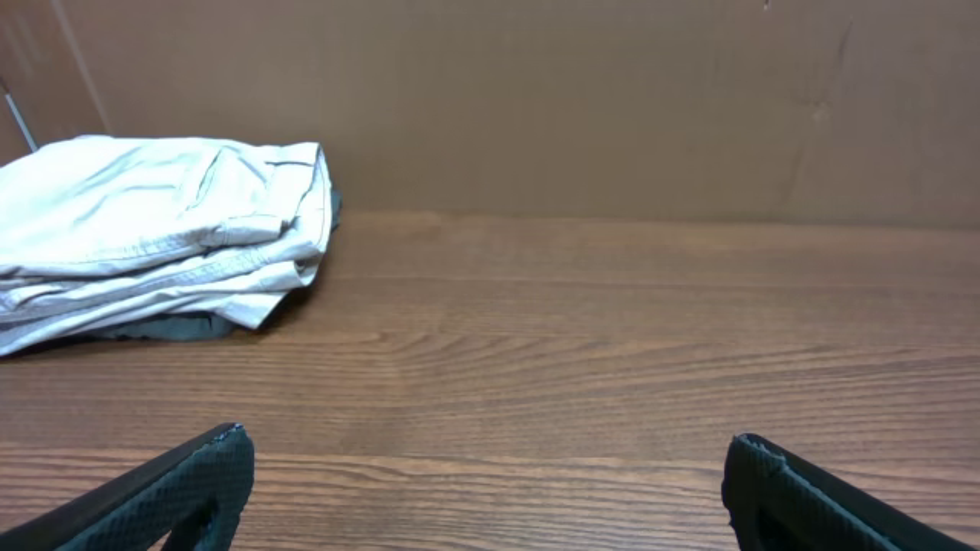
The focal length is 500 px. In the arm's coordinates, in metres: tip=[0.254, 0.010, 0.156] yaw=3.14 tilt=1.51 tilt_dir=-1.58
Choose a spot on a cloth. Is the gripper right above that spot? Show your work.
Cloth: at (172, 224)
Where the gripper would land: below the picture
Error right in the picture ~ -0.245 m
Error up in the picture ~ 0.289 m
Picture right, in the arm's axes = (cos(yaw), sin(yaw)) = (cos(3.14), sin(3.14)) = (-1.000, 0.002)
Picture up, in the arm's axes = (-sin(yaw), cos(yaw)) = (-0.002, -1.000)
Move = error right * picture right + error up * picture up = -0.245 * (-1.000, 0.002) + 0.289 * (-0.002, -1.000) = (0.244, -0.289) m
Target = tip + move = (0.254, 0.010) + (0.244, -0.289) = (0.498, -0.279) m
Length of the move = sqrt(0.244**2 + (-0.289)**2) = 0.378 m
Lined up (within 0.02 m)? 0.378 >= 0.02, so no
